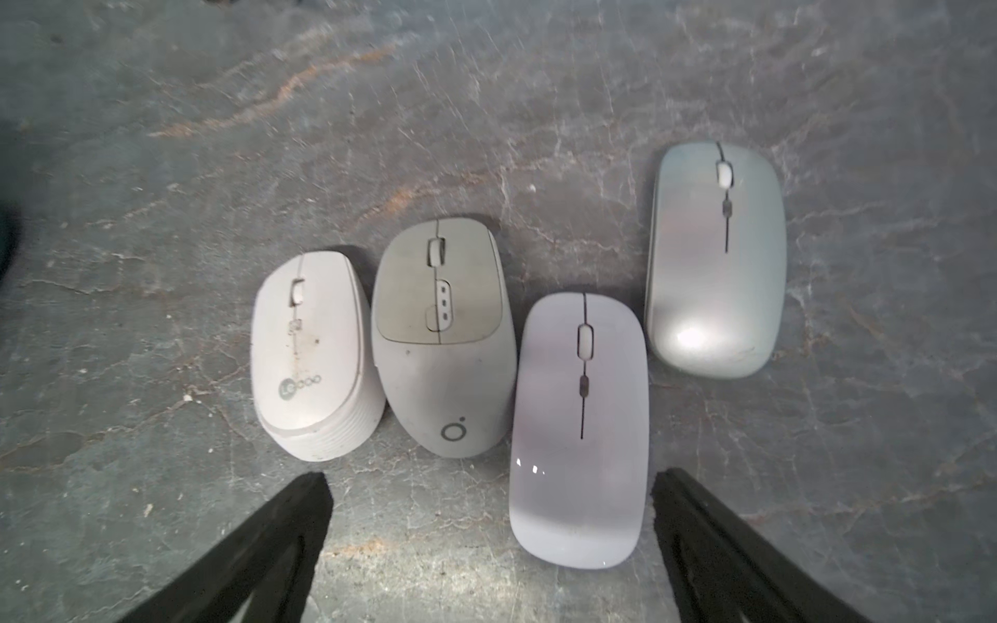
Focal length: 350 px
the white Lecoo mouse at pixel (317,383) depth estimate (centimeters)	15.8
the grey mouse at pixel (718,226) distance along gripper axis (centimeters)	9.7
the grey mouse at pixel (718,226) left-right offset (centimeters; positive means right)	+10.4
